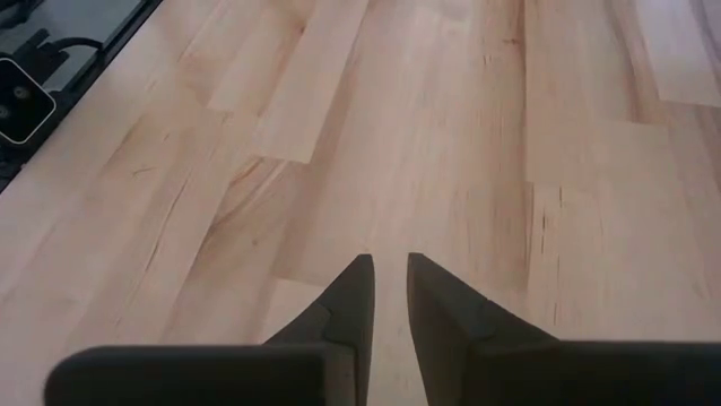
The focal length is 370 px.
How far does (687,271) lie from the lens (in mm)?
201

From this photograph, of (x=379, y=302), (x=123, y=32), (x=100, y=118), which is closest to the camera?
(x=379, y=302)

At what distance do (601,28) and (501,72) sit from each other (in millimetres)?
107

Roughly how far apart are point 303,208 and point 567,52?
246 mm

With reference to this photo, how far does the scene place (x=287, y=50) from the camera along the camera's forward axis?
1.007ft

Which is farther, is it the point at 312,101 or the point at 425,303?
the point at 312,101

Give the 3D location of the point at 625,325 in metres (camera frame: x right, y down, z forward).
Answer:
(0.136, 0.063, 0.187)

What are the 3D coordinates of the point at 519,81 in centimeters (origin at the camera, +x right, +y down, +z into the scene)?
(12.0, -9.2, 27.9)

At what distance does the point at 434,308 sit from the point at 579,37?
32.1 centimetres

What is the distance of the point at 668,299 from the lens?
0.634ft

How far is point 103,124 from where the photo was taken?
27.0 centimetres

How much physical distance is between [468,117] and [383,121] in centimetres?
6.0

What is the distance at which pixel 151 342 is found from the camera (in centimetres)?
18.9

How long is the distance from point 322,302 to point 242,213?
169mm

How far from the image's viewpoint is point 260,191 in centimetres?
23.5

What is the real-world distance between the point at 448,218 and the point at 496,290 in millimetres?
49

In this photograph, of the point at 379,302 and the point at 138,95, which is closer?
the point at 379,302

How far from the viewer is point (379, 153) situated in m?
0.248

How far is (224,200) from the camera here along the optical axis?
23.3 centimetres

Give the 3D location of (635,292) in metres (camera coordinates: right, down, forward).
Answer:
(0.147, 0.048, 0.196)

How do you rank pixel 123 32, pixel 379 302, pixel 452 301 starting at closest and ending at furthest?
pixel 452 301 < pixel 379 302 < pixel 123 32

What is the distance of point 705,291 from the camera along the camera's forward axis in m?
0.195

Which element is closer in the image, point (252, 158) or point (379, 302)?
point (379, 302)
